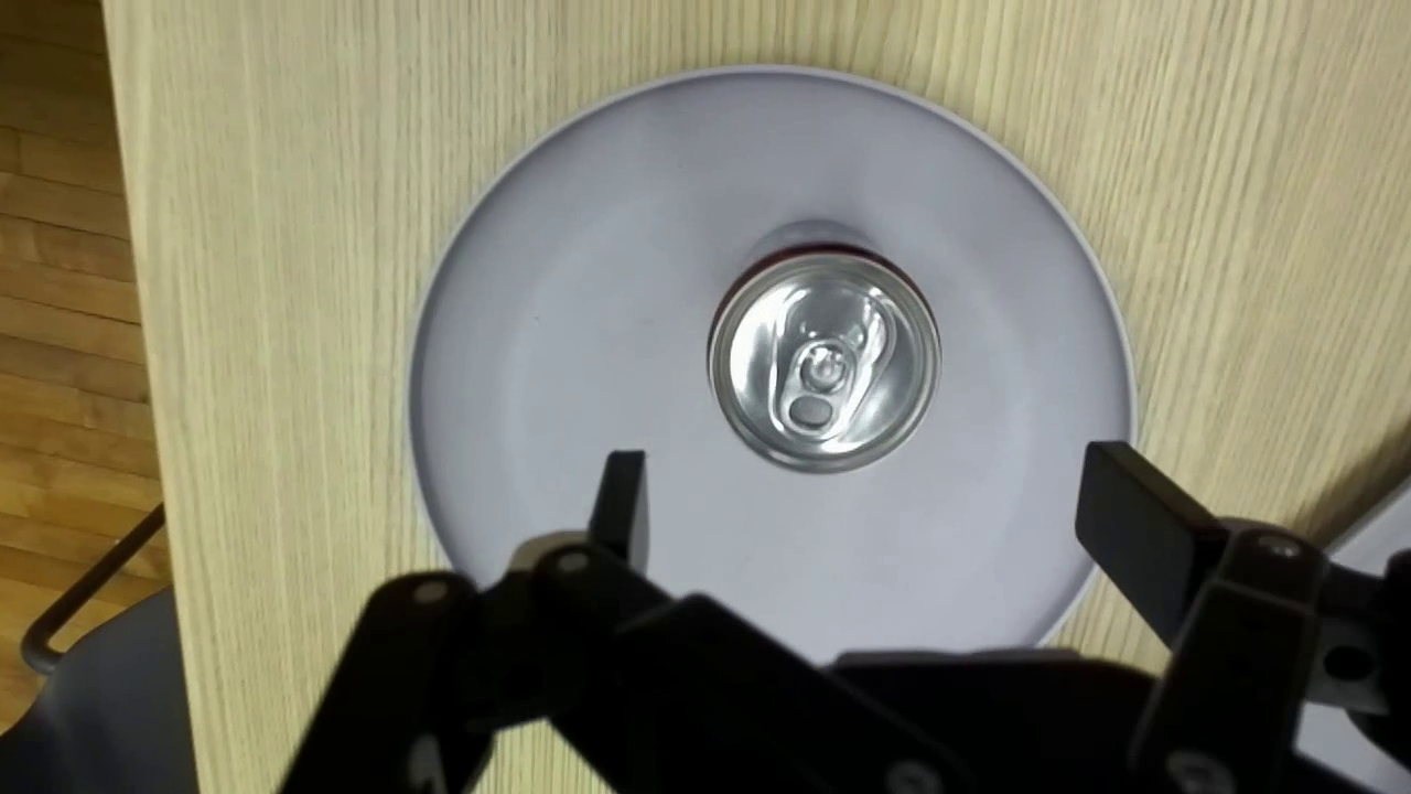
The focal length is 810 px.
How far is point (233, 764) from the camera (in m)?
0.39
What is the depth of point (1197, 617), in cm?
9.6
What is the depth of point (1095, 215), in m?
0.28
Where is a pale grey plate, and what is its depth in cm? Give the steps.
Location: (913, 553)
Edges: (435, 276), (1132, 436)
Size in pixels = sqrt((1132 - 435)^2 + (436 - 276)^2) = 715 px
Actual size: about 25.4 cm
Distance = focal length * actual size / size in pixels = 810 * 25.4 / 715 = 28.8 cm
